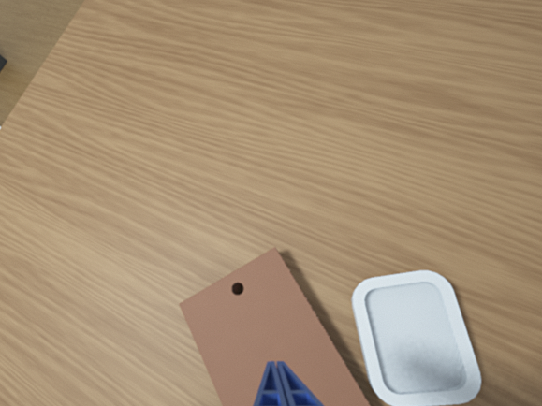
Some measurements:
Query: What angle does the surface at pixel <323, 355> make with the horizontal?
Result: approximately 0 degrees
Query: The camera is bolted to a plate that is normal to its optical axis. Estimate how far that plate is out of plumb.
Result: approximately 67 degrees
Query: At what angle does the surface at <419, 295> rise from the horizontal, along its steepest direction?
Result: approximately 0 degrees
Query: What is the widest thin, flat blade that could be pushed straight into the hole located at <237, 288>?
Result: approximately 1.2 centimetres
